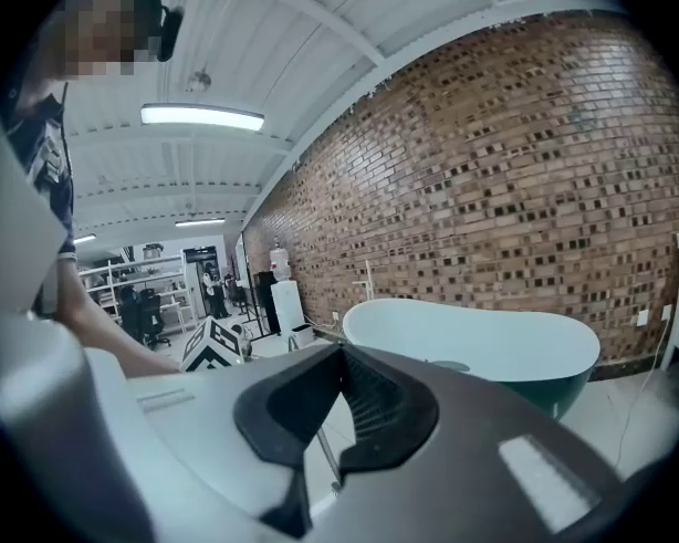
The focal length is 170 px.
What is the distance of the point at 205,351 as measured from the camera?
0.507 feet

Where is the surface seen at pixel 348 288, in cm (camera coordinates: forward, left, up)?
(164.6, -9.2, -16.4)

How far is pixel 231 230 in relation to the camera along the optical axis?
3.998m

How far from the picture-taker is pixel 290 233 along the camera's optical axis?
7.595 feet

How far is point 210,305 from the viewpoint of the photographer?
3852mm

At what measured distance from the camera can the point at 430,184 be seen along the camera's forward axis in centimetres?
91.1

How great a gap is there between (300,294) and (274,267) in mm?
563

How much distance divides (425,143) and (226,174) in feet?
10.144

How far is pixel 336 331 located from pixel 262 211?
2617 millimetres

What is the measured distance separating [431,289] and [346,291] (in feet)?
2.754

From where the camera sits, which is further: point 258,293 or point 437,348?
point 258,293

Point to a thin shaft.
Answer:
[326, 447]

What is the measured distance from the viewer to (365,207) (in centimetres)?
131.6

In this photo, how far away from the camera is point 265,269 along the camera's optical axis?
11.135 feet

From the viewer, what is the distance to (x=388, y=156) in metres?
1.062

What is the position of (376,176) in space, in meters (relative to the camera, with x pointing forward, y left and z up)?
(1.178, -0.286, 0.739)

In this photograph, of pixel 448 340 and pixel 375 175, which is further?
pixel 375 175

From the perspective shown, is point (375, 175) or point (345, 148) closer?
point (375, 175)
